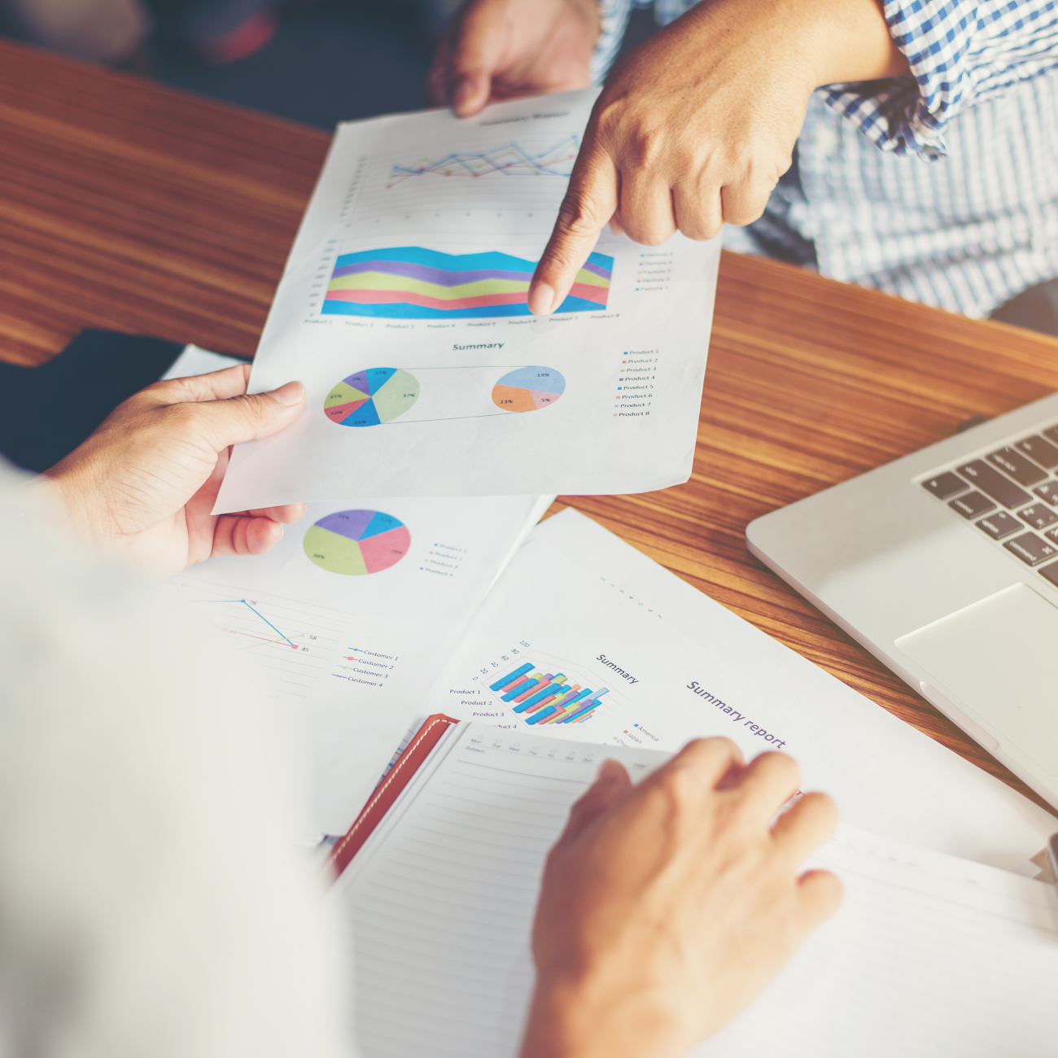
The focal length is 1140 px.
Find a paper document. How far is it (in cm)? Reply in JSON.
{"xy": [469, 326], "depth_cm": 52.9}
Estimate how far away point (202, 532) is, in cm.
52.4
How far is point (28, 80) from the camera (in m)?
0.763
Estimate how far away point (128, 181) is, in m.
0.697
